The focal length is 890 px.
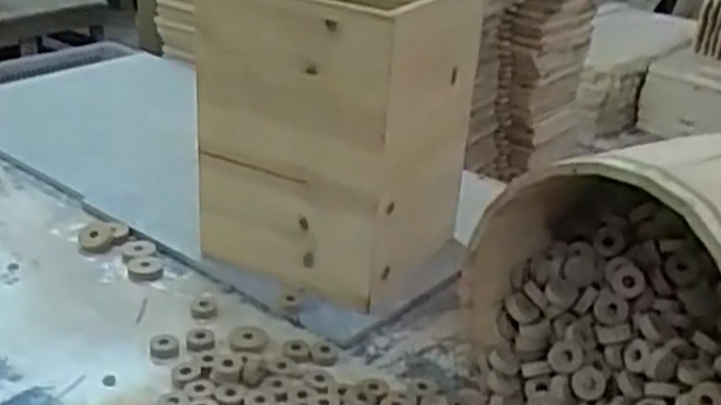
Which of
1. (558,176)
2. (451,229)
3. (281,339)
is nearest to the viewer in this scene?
(558,176)

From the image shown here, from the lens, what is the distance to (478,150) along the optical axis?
76.60 inches

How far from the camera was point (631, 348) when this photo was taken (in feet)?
2.197

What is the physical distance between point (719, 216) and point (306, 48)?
1.217 feet

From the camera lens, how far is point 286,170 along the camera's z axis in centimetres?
82.9

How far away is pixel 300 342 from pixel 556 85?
128.6 centimetres

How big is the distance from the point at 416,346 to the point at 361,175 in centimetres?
16.0

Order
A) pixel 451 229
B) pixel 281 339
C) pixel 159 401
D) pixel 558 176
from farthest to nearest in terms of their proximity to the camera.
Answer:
1. pixel 451 229
2. pixel 281 339
3. pixel 159 401
4. pixel 558 176

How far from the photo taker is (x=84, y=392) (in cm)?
71.2

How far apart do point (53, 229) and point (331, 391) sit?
1.382ft

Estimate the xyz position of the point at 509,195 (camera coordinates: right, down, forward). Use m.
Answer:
(0.108, -0.005, 0.645)

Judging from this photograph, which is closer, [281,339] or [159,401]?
[159,401]

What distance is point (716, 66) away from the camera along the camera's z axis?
2.520 m

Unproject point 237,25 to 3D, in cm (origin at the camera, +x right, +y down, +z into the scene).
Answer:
(-11.2, -16.1, 82.0)

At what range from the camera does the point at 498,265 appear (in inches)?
28.00

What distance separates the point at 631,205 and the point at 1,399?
20.76 inches

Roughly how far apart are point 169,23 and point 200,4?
30.02 inches

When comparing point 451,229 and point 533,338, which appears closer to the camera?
point 533,338

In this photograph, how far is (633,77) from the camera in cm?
249.6

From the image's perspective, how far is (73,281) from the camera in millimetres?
873

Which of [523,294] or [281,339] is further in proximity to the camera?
[281,339]

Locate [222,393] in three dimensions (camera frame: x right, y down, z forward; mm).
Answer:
(-110, 153, 705)

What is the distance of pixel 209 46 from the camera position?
81.9cm
